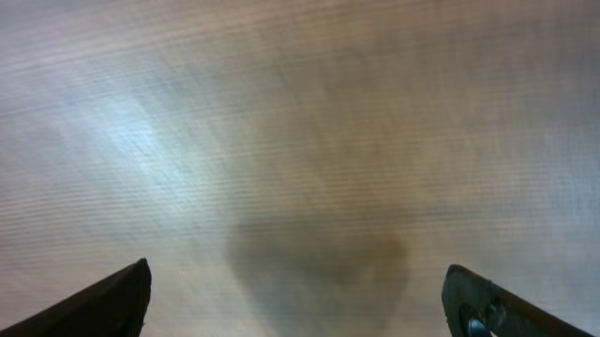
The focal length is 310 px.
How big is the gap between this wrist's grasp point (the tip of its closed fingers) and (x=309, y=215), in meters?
0.027

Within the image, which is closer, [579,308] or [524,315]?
[524,315]

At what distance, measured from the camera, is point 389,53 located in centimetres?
10.7

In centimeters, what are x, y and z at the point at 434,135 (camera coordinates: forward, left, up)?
(10.7, -4.8, 1.1)

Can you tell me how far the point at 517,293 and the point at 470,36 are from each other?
0.300 ft

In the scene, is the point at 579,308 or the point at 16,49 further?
the point at 16,49

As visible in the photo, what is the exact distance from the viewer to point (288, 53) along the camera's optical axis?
0.369 feet

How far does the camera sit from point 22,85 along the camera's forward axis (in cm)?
13.0

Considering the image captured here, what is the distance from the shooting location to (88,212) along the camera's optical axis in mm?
129

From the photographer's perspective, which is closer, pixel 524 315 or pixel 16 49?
pixel 524 315

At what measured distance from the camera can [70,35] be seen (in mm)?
125

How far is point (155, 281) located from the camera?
12.7cm

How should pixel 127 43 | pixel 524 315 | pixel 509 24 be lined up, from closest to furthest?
pixel 524 315, pixel 509 24, pixel 127 43

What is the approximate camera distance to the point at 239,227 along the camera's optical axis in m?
0.120

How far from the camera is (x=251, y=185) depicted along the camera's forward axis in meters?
0.118

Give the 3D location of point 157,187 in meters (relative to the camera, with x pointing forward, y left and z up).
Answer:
(0.124, 0.057, -0.008)

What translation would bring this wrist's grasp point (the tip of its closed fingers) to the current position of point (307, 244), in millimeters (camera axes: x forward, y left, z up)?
(21, -4, 5)

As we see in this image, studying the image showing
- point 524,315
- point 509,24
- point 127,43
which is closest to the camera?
point 524,315

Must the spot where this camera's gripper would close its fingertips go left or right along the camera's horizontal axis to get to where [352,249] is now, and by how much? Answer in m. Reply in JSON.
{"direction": "right", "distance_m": 0.021}

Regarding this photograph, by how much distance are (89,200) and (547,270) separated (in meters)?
0.178

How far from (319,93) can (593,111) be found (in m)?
0.091

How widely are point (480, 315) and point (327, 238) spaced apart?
5.3 centimetres

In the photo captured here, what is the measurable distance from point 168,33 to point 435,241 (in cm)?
12.9

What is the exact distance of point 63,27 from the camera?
125mm

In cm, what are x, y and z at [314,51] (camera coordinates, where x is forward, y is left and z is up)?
(11.1, -0.6, 4.2)

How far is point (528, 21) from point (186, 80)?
0.123m

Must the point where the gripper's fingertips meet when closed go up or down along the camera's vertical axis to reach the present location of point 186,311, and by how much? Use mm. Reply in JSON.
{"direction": "down", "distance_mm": 25}
